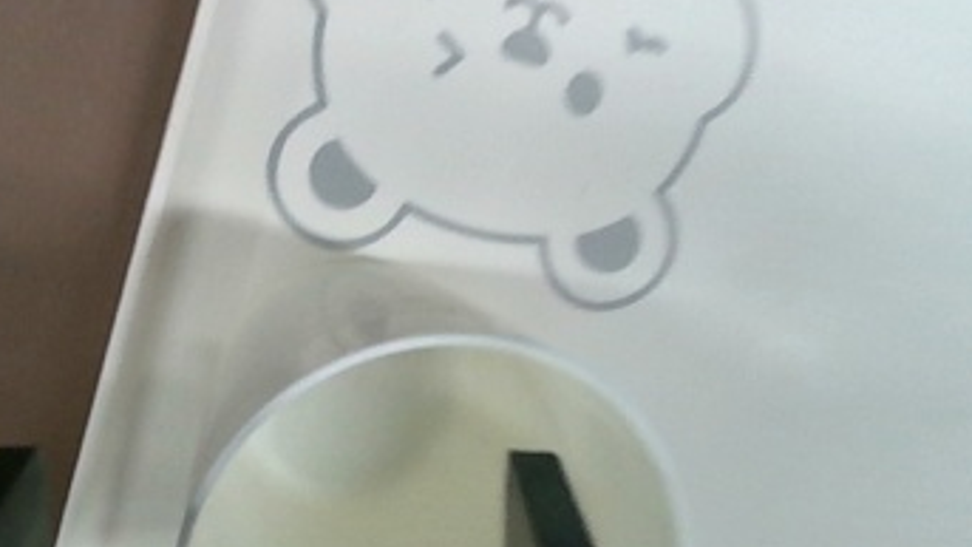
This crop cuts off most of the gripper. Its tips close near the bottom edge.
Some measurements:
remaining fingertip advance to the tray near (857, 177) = 8.8cm
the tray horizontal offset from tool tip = right 12.7cm
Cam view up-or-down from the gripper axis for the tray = up
